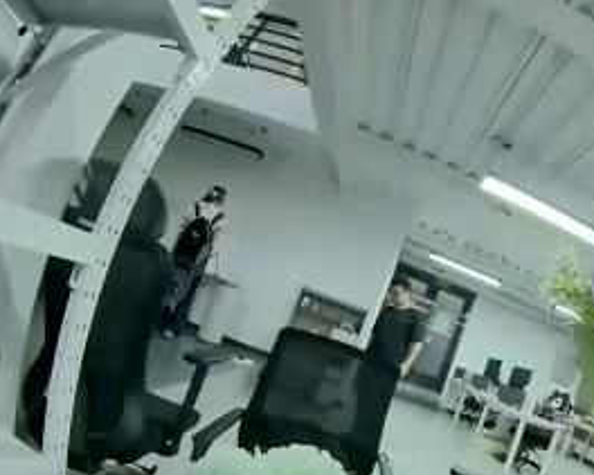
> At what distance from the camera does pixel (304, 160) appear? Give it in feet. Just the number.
15.1
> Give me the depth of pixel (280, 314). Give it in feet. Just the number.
13.4
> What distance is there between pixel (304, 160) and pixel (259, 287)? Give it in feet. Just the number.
5.5
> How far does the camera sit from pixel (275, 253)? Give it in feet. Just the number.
14.1
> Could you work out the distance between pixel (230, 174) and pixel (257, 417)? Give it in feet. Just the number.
12.4
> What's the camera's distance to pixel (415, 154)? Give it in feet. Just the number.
11.2
